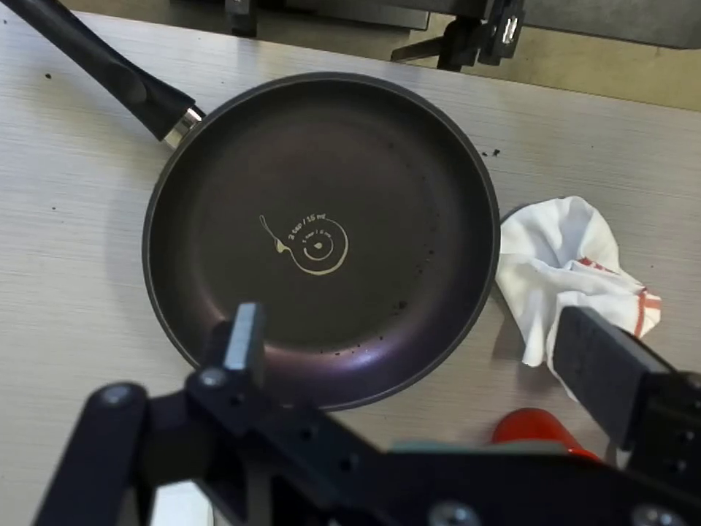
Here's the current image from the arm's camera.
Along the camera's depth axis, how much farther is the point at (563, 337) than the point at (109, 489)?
8.4 cm
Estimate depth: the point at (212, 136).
45.2 cm
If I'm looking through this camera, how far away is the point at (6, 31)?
43.0 cm
